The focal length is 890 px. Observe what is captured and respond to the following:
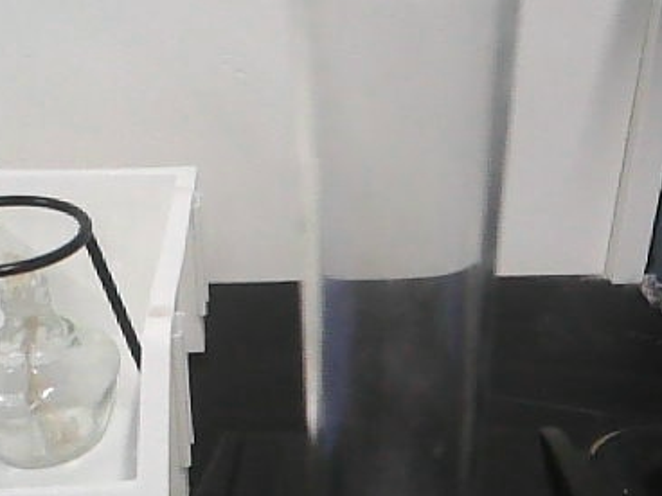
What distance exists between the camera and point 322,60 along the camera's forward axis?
81 mm

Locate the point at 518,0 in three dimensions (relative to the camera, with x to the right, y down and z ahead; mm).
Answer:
(118, -156, 559)

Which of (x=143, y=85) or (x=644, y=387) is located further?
(x=143, y=85)

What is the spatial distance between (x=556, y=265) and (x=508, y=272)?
3.6cm

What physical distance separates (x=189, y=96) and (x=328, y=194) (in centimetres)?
51.1

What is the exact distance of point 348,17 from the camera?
0.257 feet

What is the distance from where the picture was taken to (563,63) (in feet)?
1.895

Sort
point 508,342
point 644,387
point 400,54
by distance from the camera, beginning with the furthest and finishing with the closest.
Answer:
point 508,342 > point 644,387 > point 400,54

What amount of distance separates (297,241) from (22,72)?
203mm

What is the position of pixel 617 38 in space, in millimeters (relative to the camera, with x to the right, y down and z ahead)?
(186, -136, 572)

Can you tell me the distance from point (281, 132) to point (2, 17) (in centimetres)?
17.8

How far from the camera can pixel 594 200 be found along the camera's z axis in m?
0.622

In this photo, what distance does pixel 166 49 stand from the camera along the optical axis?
0.564 m

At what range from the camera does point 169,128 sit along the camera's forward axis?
23.08 inches

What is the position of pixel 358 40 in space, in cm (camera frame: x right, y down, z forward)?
(0.3, -1.8, 7.9)

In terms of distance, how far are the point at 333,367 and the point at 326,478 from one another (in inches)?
0.51

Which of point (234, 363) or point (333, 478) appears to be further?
point (234, 363)

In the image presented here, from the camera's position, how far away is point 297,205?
61.2cm

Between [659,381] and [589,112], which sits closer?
[659,381]

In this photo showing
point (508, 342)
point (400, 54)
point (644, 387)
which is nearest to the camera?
point (400, 54)

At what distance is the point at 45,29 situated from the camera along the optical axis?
557 millimetres

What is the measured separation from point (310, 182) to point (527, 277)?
0.576 m

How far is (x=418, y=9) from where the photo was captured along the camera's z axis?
0.078 m
